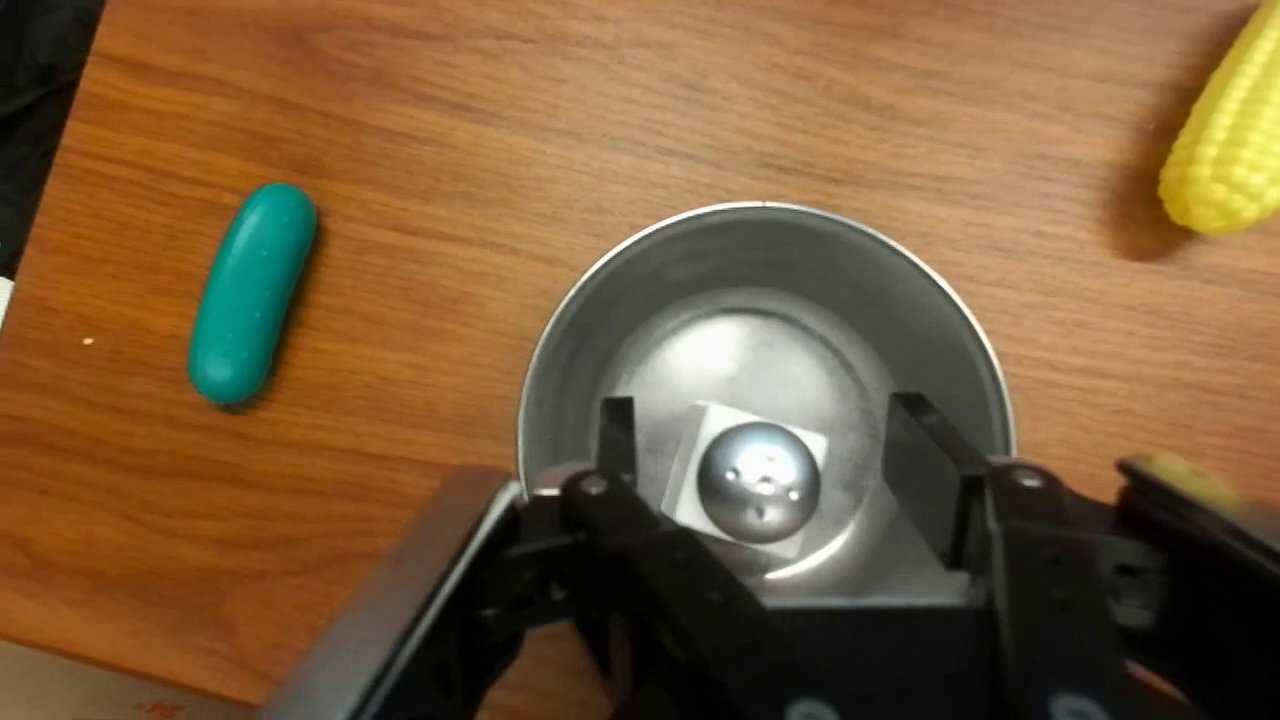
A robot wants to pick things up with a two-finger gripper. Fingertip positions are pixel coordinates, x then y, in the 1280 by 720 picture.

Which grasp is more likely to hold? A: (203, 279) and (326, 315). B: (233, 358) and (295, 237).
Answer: A

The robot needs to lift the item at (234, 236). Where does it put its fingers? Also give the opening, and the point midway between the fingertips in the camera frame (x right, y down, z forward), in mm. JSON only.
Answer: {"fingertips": [[210, 254], [330, 322]], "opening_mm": 49, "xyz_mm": [-123, -24, 242]}

